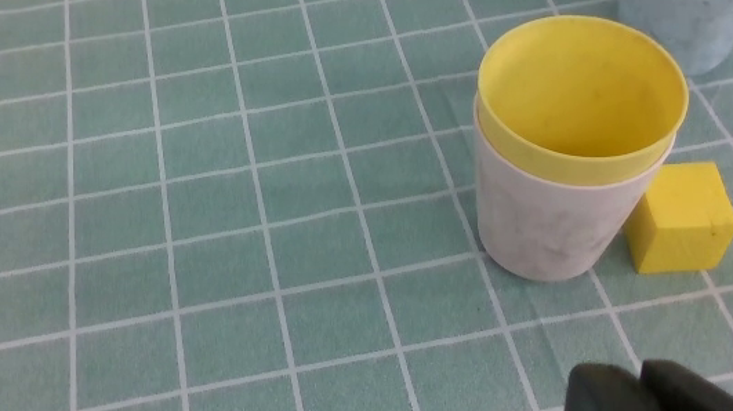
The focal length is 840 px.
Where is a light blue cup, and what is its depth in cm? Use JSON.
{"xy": [690, 10], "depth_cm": 42.8}
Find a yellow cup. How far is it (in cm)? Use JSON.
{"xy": [580, 95], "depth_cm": 36.9}
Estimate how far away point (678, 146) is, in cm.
44.4
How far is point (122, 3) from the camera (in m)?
0.55
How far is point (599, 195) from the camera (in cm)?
32.2
